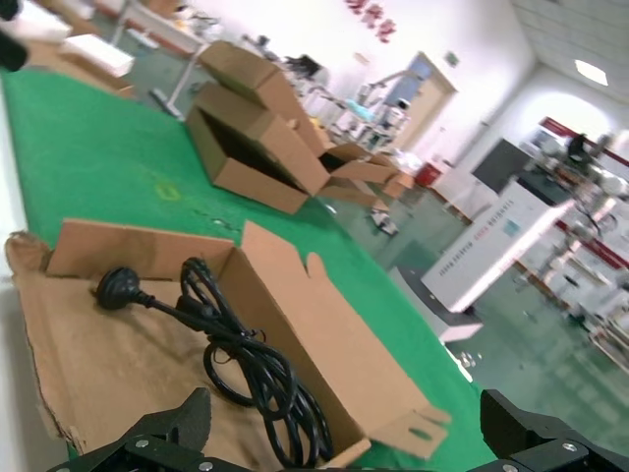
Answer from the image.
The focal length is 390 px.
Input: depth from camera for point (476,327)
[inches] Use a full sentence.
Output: Point (476,327) lies at roughly 101.3in from the camera.
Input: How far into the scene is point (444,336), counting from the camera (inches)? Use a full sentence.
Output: Along the camera's viewing axis, point (444,336) is 90.5in out.
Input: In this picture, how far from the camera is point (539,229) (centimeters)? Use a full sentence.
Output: From the lens, point (539,229) is about 222.4cm away.
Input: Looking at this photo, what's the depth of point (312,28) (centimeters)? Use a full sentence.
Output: From the lens, point (312,28) is about 504.1cm away.
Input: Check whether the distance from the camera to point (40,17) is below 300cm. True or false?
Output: True.
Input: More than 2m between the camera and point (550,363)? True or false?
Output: True.
